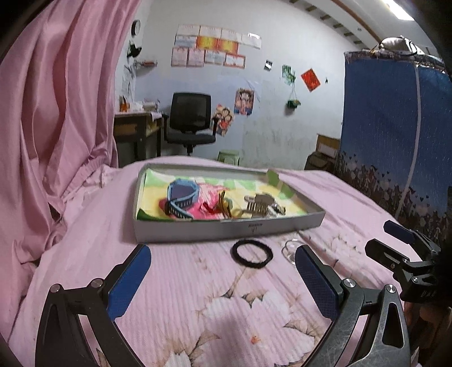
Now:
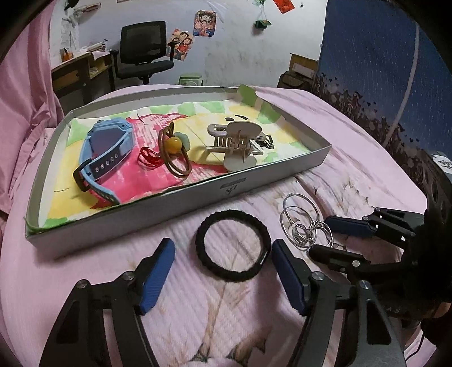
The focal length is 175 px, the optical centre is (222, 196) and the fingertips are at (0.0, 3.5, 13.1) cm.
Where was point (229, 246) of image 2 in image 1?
[249, 254]
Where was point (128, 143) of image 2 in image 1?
[196, 197]
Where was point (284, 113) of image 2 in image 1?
[296, 192]
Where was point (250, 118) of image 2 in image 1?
[273, 195]
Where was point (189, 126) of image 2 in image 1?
[231, 195]
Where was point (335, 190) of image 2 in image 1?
[325, 240]
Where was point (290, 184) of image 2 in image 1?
[292, 234]
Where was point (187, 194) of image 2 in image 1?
[230, 226]
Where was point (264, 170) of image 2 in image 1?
[275, 221]
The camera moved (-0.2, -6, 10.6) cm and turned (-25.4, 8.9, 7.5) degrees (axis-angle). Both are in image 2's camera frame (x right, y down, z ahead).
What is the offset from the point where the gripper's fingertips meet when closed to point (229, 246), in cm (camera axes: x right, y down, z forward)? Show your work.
Match in image 1: (249, 254)
Lens distortion: small
Without the rotation = (249, 254) rotated by (25.4, -8.9, -7.5) degrees = (223, 172)
Disparity in y = 172 - 246 = -74 px
Pixels from centre = 172 - 196 = -24 px
Depth = (focal length * move down - pixels from centre * move ahead) / disparity = (175 * (-6) - (-24) * 10.6) / (-74) = (-1050 - (-254.4)) / (-74) = -795.6 / (-74) = 10.8 cm
Right of the camera = (x - centre x) * depth / focal length = (229 - 222) * 10.8 / 175 = 0.4 cm
Down from the camera = (y - centre y) * depth / focal length = (246 - 196) * 10.8 / 175 = 3.1 cm
From the fingertips = (right, down, depth) - fingertips = (0.4, 3.1, 10.8) - (0.0, 3.5, 13.1) = (0.4, -0.4, -2.3) cm
Between the fingers? yes
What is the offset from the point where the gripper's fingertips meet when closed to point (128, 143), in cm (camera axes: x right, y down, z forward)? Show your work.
Match in image 1: (196, 197)
Lens distortion: too large to triangulate
Estimated depth ≈ 14.7 cm
Right of the camera ≈ -9.2 cm
Down from the camera ≈ -5.3 cm
From the fingertips = (right, down, depth) - fingertips = (-9.2, -5.3, 14.7) - (0.0, 3.5, 13.1) = (-9.2, -8.8, 1.6) cm
Between the fingers? no
